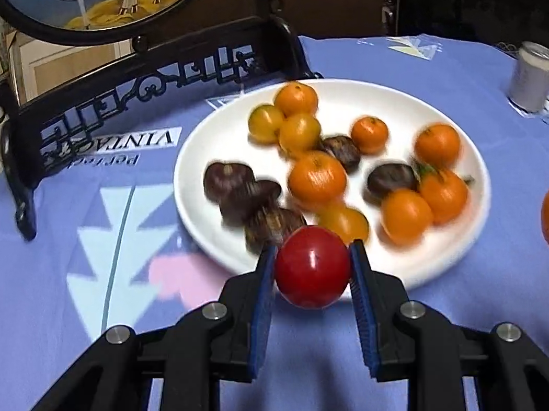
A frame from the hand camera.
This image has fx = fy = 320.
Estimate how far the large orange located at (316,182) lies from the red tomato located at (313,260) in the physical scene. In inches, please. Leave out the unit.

4.9

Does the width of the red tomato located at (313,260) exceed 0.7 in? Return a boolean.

true

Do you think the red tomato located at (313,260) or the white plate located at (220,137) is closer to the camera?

red tomato

